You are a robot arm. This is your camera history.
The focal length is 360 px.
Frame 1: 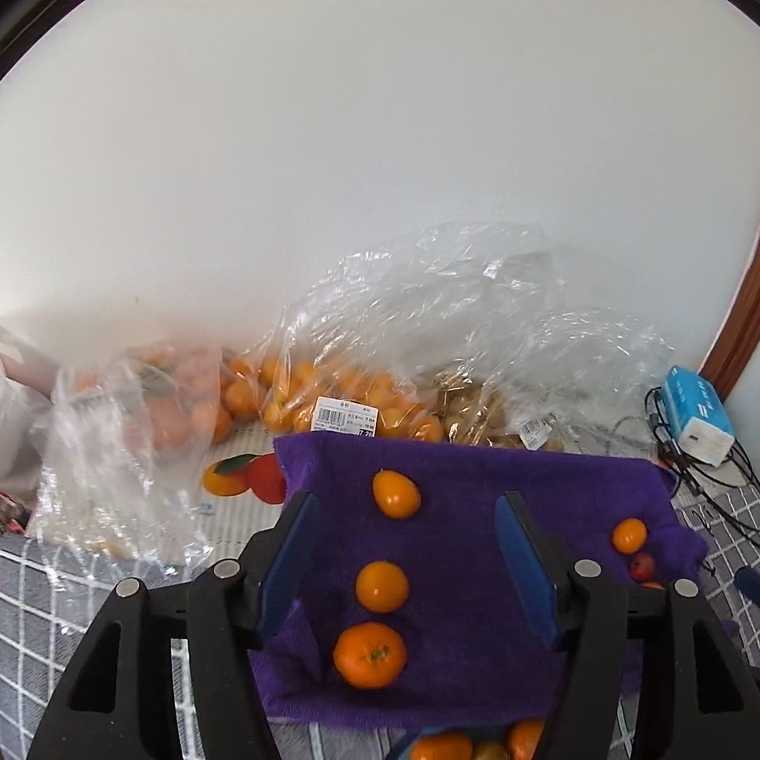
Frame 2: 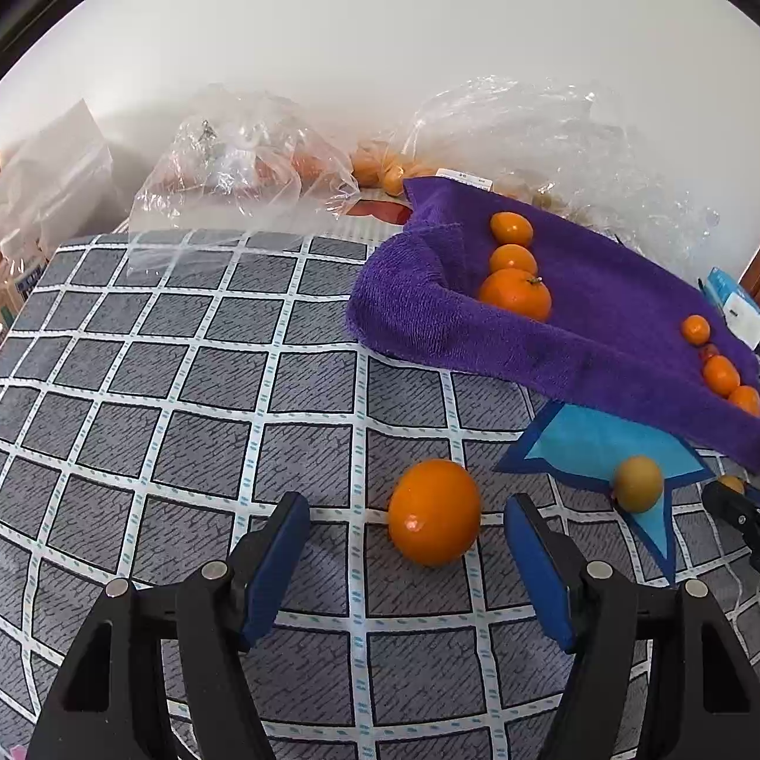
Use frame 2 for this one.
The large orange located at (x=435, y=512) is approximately 30 mm in width.
